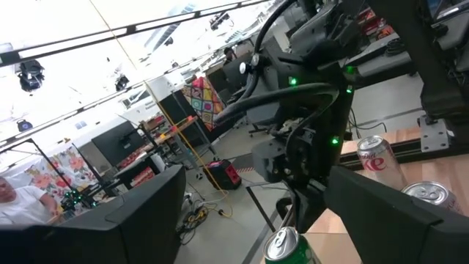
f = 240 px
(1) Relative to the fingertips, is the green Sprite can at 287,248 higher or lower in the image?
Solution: lower
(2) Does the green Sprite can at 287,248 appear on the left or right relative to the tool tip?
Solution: right
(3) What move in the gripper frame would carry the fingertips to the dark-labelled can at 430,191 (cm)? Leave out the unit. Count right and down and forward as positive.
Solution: 25.3, 12.7, 17.8
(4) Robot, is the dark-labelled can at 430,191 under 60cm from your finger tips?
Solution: yes
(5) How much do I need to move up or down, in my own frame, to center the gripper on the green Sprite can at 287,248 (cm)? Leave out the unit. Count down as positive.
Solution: 19.8
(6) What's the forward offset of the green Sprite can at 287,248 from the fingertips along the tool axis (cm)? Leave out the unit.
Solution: 15.0
